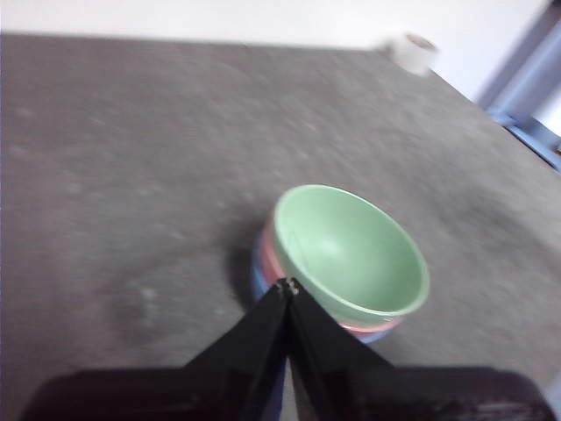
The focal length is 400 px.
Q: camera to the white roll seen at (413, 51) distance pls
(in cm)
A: 102.6 cm
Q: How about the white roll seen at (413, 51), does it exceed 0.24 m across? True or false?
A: false
